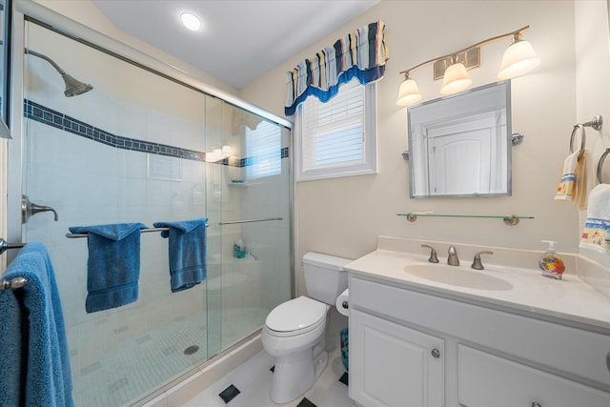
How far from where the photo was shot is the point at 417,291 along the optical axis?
2.97ft

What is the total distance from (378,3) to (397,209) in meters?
1.44

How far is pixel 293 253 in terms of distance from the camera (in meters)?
2.01

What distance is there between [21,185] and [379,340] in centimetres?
168

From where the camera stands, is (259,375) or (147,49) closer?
(259,375)

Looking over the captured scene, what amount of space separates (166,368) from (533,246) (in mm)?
2200

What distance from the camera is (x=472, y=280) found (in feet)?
3.48

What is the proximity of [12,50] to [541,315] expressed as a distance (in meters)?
2.14

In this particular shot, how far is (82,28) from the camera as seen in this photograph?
96 centimetres

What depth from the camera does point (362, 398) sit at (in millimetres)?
1046

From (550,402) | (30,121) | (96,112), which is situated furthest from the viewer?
(96,112)

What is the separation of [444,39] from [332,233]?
144cm

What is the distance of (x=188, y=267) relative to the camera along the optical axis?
48.4 inches

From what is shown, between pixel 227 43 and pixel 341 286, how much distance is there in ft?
7.12

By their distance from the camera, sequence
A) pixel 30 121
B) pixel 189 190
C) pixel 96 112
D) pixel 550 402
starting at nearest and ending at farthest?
pixel 550 402 < pixel 30 121 < pixel 96 112 < pixel 189 190

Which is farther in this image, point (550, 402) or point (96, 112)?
point (96, 112)

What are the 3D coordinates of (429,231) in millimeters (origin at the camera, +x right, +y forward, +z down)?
(766, 1289, 170)

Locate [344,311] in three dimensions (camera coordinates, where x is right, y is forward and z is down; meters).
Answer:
(0.23, 1.23, 0.63)

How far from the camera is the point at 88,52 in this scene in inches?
43.0

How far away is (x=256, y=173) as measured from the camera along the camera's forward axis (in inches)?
76.7

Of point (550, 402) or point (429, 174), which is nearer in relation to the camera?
point (550, 402)

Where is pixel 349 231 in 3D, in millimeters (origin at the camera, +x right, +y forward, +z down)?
(341, 1610, 213)

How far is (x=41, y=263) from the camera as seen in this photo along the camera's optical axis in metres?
0.54
